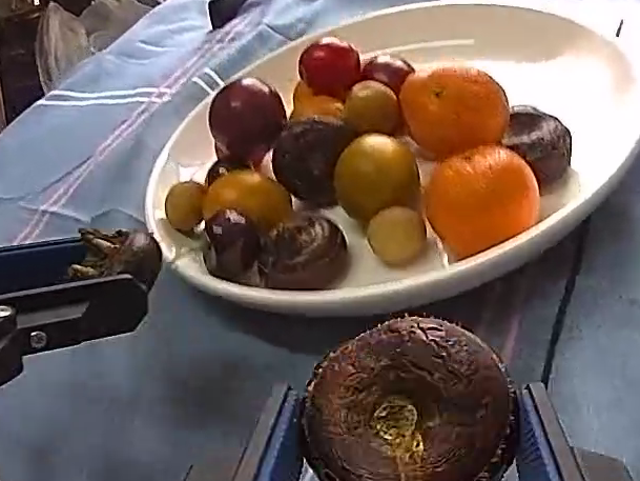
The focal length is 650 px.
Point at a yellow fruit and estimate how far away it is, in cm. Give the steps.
Pixel: (374, 174)
Opposite edges: (334, 188), (415, 158)
Size in pixels = √((415 - 334)² + (188 - 158)²) = 86 px
Physical size ≈ 3.8 cm
Depth = focal length · physical size / size in pixels = 650 · 3.8 / 86 = 28.7 cm
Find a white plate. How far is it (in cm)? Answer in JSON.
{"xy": [561, 69], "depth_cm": 34.9}
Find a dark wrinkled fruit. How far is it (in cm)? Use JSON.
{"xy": [409, 435], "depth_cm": 11.0}
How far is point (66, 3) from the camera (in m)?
1.446
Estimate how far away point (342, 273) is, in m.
0.275
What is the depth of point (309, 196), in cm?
30.1
